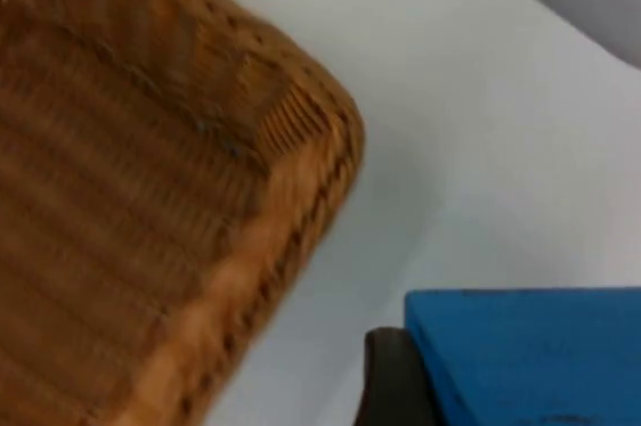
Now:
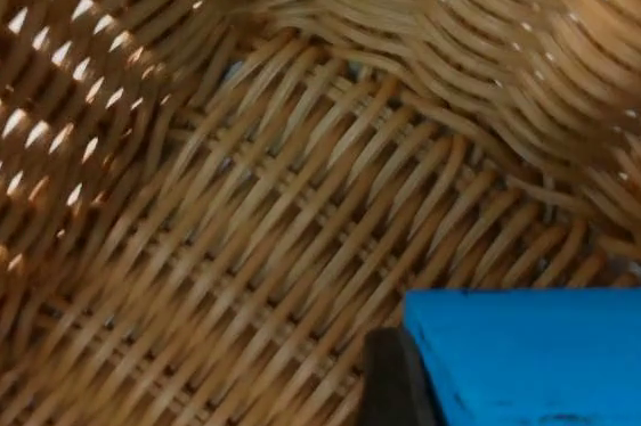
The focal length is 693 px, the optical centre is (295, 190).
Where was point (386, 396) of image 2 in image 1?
on the gripper
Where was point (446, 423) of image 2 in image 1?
on the gripper
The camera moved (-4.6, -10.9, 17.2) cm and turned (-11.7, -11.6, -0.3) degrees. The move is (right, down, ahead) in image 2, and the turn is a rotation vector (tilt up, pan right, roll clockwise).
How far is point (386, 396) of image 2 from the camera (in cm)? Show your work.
Same point in image 1: it moves with the camera, so can't triangulate
Estimated depth: about 9.0 cm
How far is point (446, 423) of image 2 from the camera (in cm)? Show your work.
Same point in image 1: it moves with the camera, so can't triangulate
Estimated depth: about 9.3 cm
